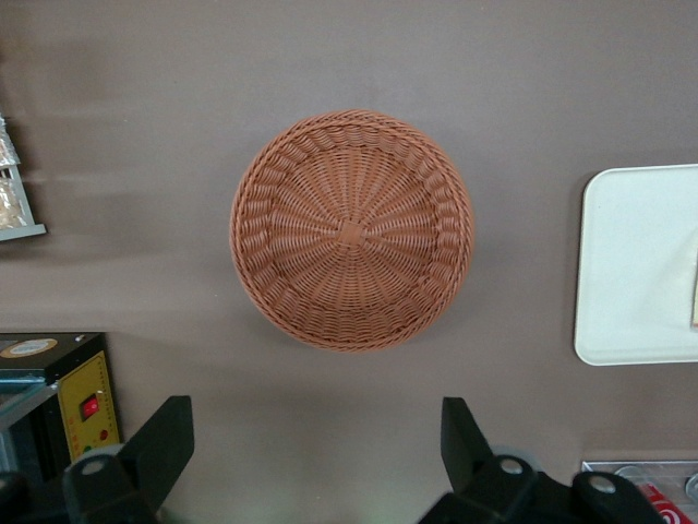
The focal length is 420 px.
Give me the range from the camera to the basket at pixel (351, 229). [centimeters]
roughly 54.7 cm

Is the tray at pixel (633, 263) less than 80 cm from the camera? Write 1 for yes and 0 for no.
1

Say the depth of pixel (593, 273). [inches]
roughly 22.1 in

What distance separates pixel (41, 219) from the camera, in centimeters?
roughly 57.8 cm

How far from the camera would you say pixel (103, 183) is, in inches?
roughly 22.2 in

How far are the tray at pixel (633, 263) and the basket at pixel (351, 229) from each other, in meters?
roughly 0.374 m

